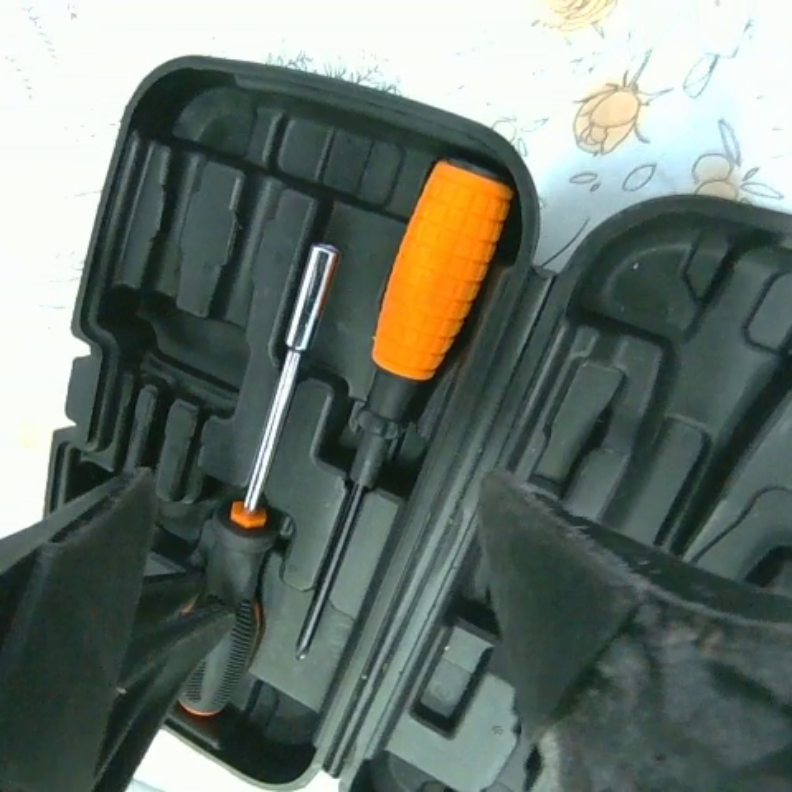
Query: distance left right from fingers to the orange-handled driver at (452, 231) (mm)?
Result: Right by 38 millimetres
Query: distance left right from fingers to the tool case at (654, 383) (mm)?
Result: Right by 97 millimetres
Query: What is the depth gap between the gripper fingertips and the tool case, along the approach direction only (mm)?
Result: Approximately 42 millimetres
Query: In the direction the gripper is pointing, how far off is the orange-handled driver at (452, 231) (mm)?
Result: Approximately 71 millimetres
